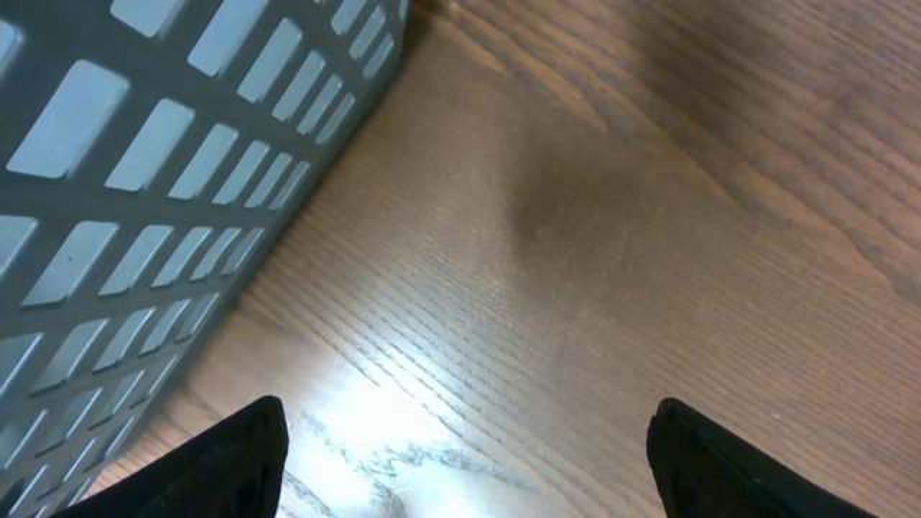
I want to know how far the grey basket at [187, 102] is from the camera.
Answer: It's about 0.119m away.
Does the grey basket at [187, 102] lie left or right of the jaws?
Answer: I'd say left.
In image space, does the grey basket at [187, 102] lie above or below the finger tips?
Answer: In the camera image, the grey basket at [187, 102] is above the finger tips.
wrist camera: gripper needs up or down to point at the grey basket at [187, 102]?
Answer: Head up to aim at the grey basket at [187, 102].
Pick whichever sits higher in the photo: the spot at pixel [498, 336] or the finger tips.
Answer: The spot at pixel [498, 336] is higher in the photo.
